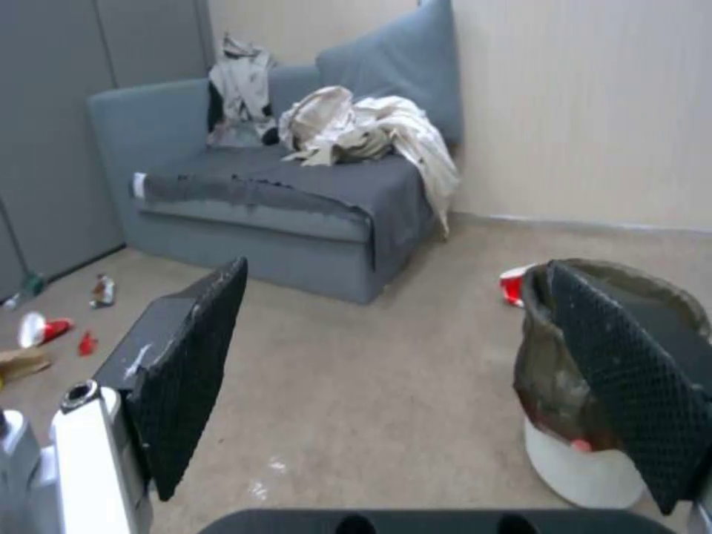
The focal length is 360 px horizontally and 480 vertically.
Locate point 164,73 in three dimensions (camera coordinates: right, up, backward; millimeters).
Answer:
(-993, 779, -1864)

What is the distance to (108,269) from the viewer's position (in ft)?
5.31

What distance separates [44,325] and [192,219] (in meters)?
0.54

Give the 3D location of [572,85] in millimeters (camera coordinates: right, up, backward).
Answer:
(826, 540, -1382)

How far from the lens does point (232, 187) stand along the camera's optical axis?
4.143 ft

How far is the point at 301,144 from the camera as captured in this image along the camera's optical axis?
5.250ft

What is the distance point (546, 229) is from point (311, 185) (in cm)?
99.6

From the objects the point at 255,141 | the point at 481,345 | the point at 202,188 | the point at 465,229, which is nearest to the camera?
the point at 481,345

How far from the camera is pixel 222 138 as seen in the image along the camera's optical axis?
6.123 feet

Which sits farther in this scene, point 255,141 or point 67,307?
point 255,141

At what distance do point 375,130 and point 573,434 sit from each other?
1034 millimetres

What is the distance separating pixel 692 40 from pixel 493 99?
0.63 meters

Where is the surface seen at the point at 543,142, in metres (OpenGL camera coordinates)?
(0.762, 0.404, -1.481)

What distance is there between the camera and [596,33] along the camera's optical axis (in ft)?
4.28

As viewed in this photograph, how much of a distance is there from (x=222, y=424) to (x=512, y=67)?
55.77 inches

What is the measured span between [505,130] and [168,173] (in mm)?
1403

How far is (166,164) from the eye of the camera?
169.4 cm

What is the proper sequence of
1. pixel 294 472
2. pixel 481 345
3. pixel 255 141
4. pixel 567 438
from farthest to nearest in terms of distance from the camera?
pixel 255 141
pixel 481 345
pixel 294 472
pixel 567 438

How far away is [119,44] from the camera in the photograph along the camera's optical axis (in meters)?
1.68

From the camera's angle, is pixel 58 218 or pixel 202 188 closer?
pixel 202 188

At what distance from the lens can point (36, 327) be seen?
1.18 meters

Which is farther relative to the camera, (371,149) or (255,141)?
(255,141)

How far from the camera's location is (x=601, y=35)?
1301 mm
